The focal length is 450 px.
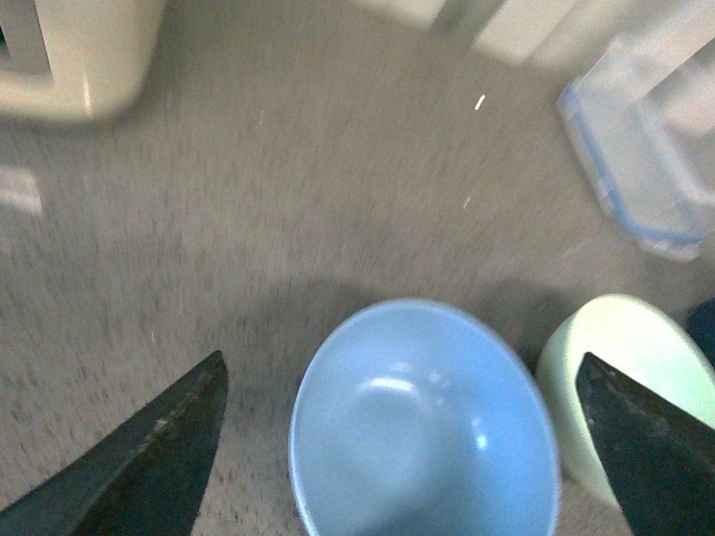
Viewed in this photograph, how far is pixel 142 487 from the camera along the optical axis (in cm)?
6.8

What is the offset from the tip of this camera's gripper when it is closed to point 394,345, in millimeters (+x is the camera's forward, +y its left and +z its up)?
(155, -13, -19)

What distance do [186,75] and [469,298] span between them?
27.6cm

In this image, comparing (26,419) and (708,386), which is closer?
(26,419)

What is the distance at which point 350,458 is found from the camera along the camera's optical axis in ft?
0.792

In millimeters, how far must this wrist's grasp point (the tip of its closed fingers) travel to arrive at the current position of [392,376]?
169

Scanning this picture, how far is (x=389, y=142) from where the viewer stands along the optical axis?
1.325ft

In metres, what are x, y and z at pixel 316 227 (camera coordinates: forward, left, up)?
(0.320, 0.029, 0.034)

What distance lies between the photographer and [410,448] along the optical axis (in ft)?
0.840

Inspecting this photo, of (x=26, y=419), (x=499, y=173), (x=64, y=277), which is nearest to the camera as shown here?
(x=26, y=419)

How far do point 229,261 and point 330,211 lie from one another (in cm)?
9.0

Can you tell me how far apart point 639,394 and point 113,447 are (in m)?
0.093

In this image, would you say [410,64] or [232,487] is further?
[410,64]

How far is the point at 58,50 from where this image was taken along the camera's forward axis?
0.197m

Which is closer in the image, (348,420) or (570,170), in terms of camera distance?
(348,420)

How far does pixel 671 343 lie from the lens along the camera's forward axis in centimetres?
32.8

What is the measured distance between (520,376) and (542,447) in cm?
3.7

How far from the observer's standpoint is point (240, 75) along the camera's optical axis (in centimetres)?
36.6

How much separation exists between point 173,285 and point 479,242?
248 millimetres

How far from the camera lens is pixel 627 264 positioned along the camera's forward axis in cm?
44.9

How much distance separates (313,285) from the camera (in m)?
0.294

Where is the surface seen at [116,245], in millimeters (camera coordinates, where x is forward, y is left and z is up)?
(254, 138, 17)

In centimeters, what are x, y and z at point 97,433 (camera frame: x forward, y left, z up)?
(20.4, 12.0, -7.3)

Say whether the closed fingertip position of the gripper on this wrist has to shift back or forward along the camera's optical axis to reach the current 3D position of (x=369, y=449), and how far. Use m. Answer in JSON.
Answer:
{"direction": "forward", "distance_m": 0.146}

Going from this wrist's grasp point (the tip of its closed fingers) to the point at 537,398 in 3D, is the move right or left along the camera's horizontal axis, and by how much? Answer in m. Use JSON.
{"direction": "right", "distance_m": 0.088}

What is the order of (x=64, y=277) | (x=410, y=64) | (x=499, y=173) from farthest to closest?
1. (x=410, y=64)
2. (x=499, y=173)
3. (x=64, y=277)

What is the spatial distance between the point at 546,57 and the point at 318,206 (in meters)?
0.347
